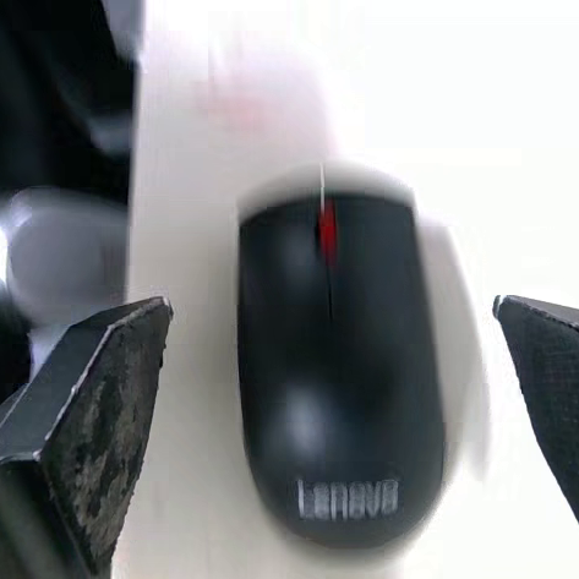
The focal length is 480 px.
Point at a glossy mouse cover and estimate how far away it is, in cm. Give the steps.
Location: (344, 455)
Opposite edges: (325, 189), (353, 548)
Size in pixels = √((353 - 325)² + (548 - 189)²) = 360 px
Real size ≈ 9.8 cm
Depth = focal length · real size / size in pixels = 480 · 9.8 / 360 = 13.1 cm
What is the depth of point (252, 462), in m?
0.133
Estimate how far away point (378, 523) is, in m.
0.120
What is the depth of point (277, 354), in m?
0.135
